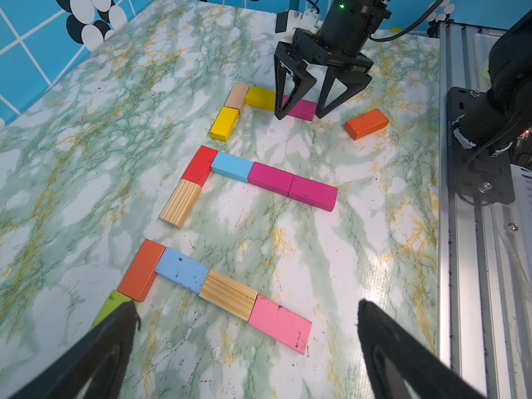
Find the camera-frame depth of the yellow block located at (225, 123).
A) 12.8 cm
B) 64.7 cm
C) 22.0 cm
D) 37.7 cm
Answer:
D) 37.7 cm
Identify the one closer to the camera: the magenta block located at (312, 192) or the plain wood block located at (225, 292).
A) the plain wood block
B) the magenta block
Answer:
A) the plain wood block
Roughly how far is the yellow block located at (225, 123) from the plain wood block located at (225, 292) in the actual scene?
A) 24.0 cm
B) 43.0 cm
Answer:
A) 24.0 cm
